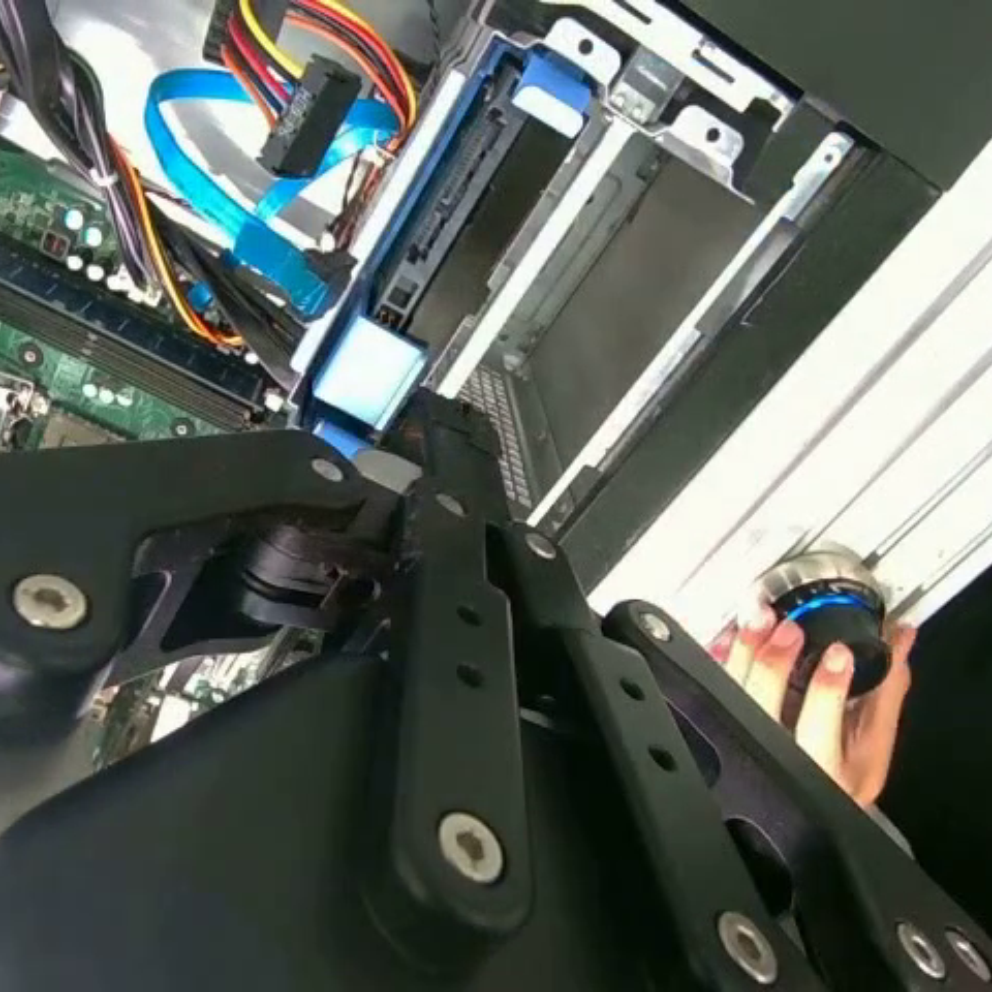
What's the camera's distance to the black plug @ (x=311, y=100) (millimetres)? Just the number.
162
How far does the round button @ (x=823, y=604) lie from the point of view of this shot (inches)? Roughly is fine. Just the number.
17
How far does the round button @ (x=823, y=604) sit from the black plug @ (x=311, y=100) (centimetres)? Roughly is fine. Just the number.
38
